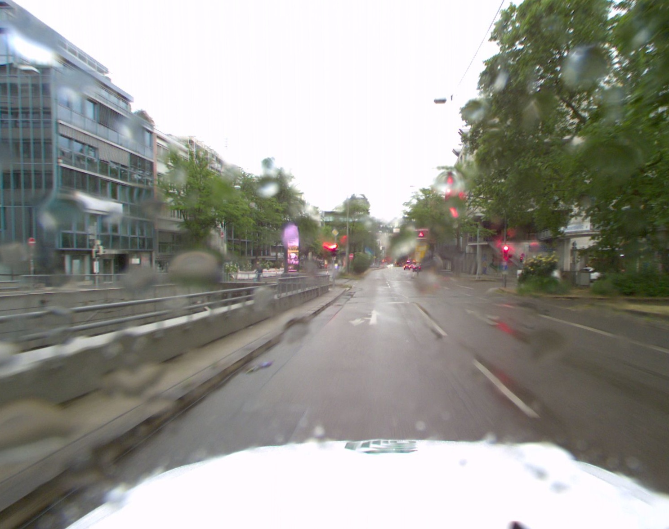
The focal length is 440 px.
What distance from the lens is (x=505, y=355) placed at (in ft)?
24.9

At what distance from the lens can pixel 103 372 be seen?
540cm

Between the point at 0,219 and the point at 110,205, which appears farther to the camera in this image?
the point at 110,205

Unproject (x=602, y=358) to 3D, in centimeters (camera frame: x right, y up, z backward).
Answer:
(473, -163, -725)

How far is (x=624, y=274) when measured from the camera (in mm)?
21578

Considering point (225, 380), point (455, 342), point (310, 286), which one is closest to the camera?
point (225, 380)

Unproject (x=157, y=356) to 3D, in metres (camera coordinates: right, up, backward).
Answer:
(-2.55, -1.32, -6.61)

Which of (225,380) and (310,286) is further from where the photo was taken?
(310,286)

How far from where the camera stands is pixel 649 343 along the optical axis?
27.5 ft

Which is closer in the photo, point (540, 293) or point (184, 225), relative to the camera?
point (540, 293)

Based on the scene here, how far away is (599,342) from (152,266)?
46.7m

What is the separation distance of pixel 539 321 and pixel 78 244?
35505 millimetres

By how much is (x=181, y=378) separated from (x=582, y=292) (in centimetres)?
2382

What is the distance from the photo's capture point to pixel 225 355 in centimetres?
720

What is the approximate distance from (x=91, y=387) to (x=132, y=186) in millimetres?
42935

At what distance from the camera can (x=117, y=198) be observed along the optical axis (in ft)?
137

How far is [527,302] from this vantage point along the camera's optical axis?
1936 cm

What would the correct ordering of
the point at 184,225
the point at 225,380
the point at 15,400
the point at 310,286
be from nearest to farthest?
the point at 15,400
the point at 225,380
the point at 310,286
the point at 184,225

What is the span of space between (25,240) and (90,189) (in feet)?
26.3

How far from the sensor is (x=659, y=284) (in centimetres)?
2007

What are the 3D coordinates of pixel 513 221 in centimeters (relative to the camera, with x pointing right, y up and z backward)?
(1300, 310, -3054)

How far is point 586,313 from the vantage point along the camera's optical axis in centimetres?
1419

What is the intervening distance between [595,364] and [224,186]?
49277 millimetres
